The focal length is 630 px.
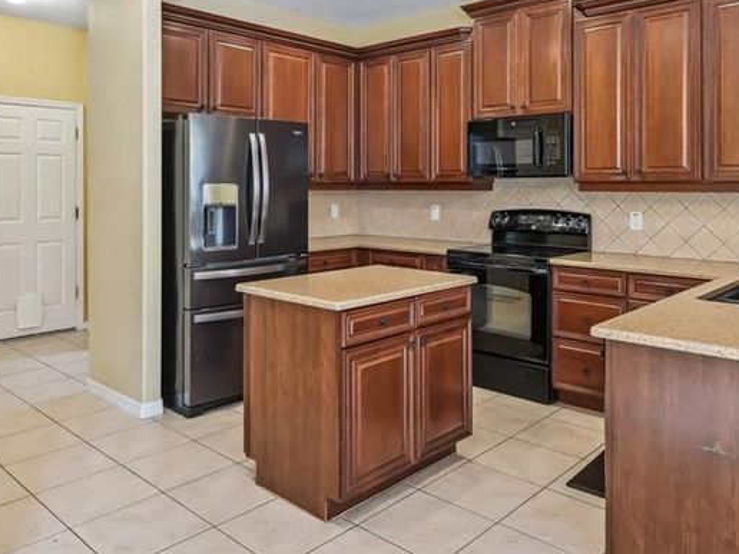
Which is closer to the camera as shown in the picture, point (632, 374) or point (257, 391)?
point (632, 374)

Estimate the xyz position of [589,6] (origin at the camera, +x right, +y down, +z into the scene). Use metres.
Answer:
(1.41, -1.73, 3.79)

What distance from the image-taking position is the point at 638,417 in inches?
78.0

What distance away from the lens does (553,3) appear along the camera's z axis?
3953mm

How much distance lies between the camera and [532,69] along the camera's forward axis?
4.12 metres

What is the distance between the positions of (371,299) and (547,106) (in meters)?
2.26

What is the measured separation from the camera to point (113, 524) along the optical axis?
274 cm

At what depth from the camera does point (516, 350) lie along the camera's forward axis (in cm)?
417

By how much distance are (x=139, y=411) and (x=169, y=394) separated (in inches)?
7.6

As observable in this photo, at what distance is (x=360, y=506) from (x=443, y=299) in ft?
3.11

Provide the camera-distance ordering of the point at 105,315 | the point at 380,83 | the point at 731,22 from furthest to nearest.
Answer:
the point at 380,83 > the point at 105,315 > the point at 731,22

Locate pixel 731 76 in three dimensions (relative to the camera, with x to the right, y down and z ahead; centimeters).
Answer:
(201, -111, 332)

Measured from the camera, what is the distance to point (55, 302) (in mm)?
5888

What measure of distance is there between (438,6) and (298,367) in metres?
3.66

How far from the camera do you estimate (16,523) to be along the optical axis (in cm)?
277

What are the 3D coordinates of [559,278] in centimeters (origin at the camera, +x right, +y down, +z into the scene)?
(117, -1, 390)

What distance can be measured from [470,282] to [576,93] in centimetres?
173

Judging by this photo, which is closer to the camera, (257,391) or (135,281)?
(257,391)

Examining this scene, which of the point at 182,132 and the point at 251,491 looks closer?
the point at 251,491

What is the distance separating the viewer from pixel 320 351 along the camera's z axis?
2.61m

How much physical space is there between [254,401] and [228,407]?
1190 mm

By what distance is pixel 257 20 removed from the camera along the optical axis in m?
5.07

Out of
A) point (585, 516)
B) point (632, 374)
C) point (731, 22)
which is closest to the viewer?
point (632, 374)
